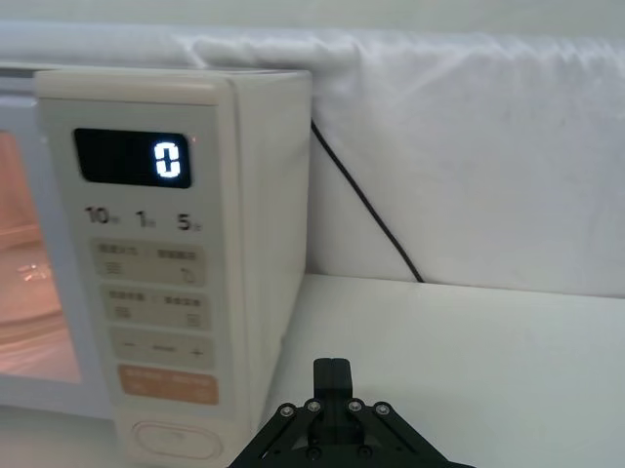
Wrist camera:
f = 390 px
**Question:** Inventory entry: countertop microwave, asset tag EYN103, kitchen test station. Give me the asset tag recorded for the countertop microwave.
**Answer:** The asset tag recorded for the countertop microwave is EYN103.

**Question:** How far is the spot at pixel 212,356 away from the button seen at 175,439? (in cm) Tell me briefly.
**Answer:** Approximately 7.6 cm.

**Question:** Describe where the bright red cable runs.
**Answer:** The cable is black, running diagonally down the backdrop.

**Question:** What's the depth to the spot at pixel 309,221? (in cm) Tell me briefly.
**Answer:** 49.8 cm or so.

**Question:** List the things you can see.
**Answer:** Microwave, cable, cloth backdrop, white surface, black gripper

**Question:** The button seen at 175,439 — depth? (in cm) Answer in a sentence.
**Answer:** Its depth is about 23.7 cm.

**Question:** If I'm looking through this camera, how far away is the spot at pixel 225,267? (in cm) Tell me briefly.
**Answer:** 18.3 cm, roughly.

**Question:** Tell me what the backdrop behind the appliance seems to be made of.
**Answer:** It seems to be made of soft, slightly wrinkled fabric.

